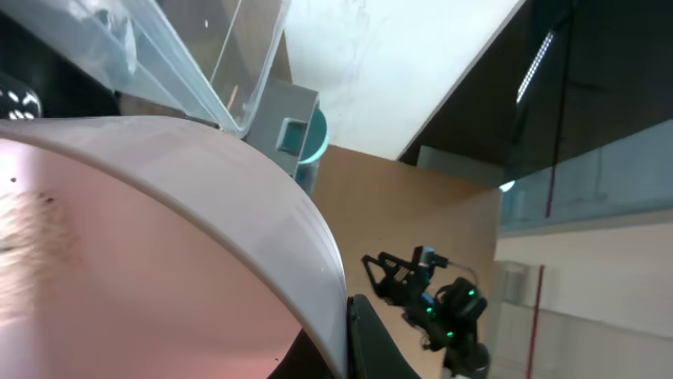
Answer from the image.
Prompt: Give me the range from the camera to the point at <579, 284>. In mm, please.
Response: Somewhere near 1492 mm.

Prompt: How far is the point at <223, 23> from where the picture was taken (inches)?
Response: About 9.4 in.

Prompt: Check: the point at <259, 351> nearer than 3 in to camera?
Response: no

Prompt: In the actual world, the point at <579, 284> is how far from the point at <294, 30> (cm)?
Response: Close to 159.6 cm.

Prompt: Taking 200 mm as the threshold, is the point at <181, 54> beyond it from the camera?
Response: no

